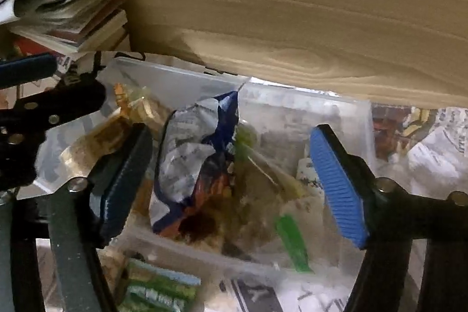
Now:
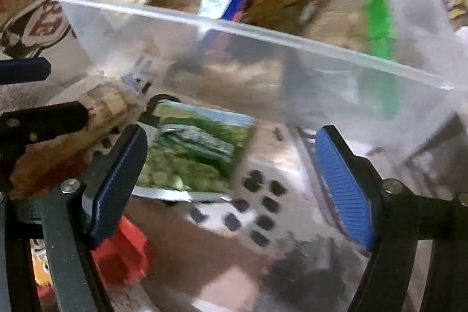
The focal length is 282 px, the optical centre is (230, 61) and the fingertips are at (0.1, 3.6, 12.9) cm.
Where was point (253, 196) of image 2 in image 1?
out of view
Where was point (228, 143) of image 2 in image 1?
[180, 300]
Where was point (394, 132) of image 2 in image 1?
[321, 288]
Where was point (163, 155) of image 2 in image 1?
[130, 311]
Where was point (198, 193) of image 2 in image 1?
out of view
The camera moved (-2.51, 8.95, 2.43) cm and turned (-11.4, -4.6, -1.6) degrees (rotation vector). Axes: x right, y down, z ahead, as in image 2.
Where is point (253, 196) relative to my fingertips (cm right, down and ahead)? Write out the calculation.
Match in image 1: out of view, so can't triangulate
Depth ≈ 13.7 cm
Right of the camera ≈ 1.3 cm
Down from the camera ≈ 7.2 cm
Offset = (right, down, depth) - fingertips = (1.3, 7.2, 13.7) - (0.1, 3.6, 12.9) = (1.2, 3.6, 0.8) cm
Between the fingers? no
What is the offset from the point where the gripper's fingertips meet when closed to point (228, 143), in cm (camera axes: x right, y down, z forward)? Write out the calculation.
Match in image 1: (180, 300)
Lens distortion: too large to triangulate
Depth ≈ 14.9 cm
Right of the camera ≈ -0.1 cm
Down from the camera ≈ 4.5 cm
Offset = (right, down, depth) - fingertips = (-0.1, 4.5, 14.9) - (0.1, 3.6, 12.9) = (-0.2, 0.9, 2.0) cm
Between the fingers? no
